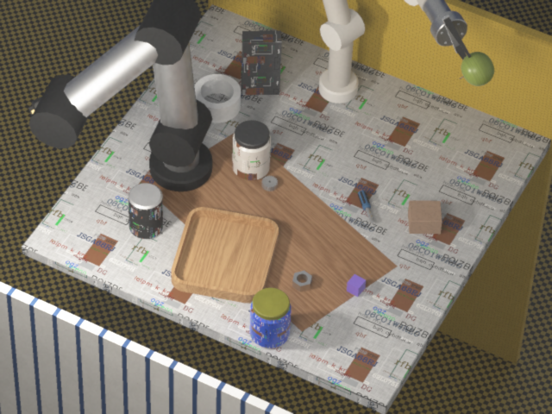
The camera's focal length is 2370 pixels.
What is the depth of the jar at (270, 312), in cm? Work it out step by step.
Actual size ≈ 12.8 cm
Endpoints: (270, 288), (270, 348)
Size in the image = 348 − 288 = 60 px
Distance from the camera = focal length × actual size / size in the image = 2370 × 12.8 / 60 = 505.6 cm
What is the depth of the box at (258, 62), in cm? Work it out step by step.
Actual size ≈ 8.8 cm
Endpoints: (242, 62), (281, 63)
Size in the image = √((281 − 242)² + (63 − 62)²) = 39 px
Distance from the camera = focal length × actual size / size in the image = 2370 × 8.8 / 39 = 534.8 cm
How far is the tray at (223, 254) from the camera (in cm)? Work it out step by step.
Actual size ≈ 20.4 cm
Endpoints: (179, 246), (270, 263)
Size in the image = √((270 − 179)² + (263 − 246)²) = 93 px
Distance from the camera = focal length × actual size / size in the image = 2370 × 20.4 / 93 = 519.9 cm
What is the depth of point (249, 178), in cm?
529.0
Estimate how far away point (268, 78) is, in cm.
542.8
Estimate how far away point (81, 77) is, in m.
4.990
